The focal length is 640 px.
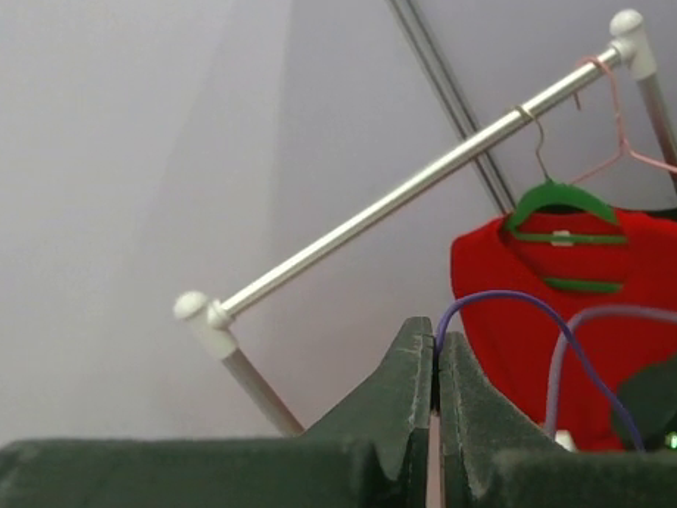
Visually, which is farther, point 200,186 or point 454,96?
point 454,96

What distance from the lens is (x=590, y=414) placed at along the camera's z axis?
2.627 ft

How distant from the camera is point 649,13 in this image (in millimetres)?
730

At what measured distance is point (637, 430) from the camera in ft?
1.149

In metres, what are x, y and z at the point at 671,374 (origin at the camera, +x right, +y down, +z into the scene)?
(0.199, 0.073, 0.354)

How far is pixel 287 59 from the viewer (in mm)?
847

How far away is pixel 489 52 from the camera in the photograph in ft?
3.001

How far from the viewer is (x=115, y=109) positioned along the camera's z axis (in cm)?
71.8

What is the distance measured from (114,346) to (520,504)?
0.707 metres

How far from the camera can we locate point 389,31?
96.0 cm

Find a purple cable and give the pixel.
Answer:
(507, 293)

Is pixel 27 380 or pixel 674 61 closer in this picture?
pixel 27 380

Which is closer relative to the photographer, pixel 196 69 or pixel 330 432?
pixel 330 432

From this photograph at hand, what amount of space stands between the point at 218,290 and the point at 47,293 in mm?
174

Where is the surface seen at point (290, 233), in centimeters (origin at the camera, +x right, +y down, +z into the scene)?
(-5.7, -2.6, 82.6)

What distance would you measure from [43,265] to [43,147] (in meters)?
0.116

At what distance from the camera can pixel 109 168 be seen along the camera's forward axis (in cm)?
70.9

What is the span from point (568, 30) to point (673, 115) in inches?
7.08
